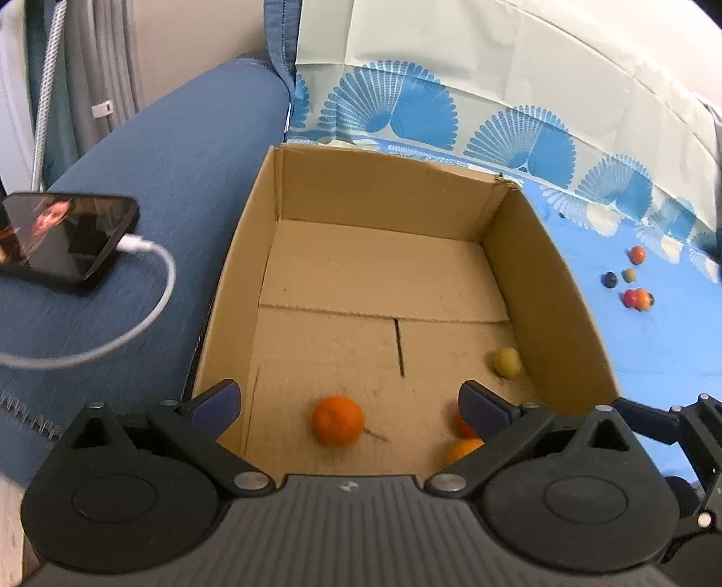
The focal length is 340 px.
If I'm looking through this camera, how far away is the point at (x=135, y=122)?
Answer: 10.9 in
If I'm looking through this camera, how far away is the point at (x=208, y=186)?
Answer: 10.5 in
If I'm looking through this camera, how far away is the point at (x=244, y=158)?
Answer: 13.1 in
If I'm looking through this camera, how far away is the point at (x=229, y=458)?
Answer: 2.6 in
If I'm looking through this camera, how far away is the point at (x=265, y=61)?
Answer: 19.4 in
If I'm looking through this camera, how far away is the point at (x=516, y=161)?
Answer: 23.5 in
